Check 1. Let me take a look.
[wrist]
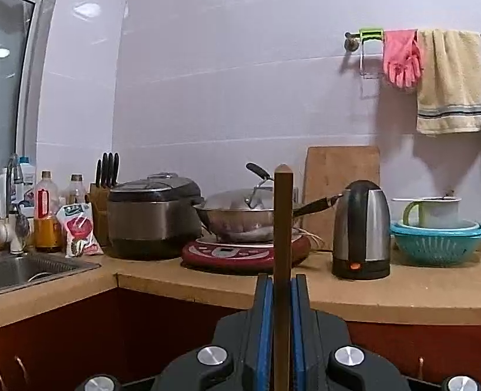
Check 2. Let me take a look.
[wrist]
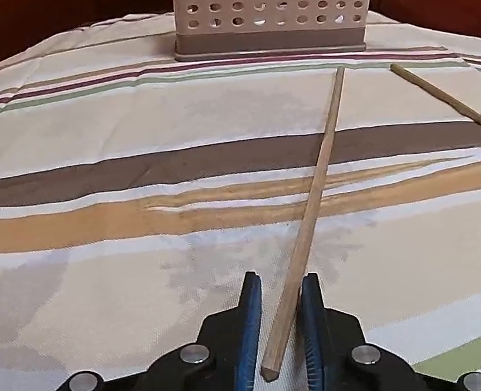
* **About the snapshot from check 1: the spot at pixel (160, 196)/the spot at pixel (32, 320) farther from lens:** spot at pixel (160, 196)
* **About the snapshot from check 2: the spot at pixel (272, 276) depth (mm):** 138
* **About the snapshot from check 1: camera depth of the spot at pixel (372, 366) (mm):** 69
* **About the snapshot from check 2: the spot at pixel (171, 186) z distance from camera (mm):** 180
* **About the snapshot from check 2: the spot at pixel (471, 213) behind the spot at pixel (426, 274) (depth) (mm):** 23
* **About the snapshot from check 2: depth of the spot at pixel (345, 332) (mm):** 86
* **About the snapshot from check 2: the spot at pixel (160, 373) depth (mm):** 71
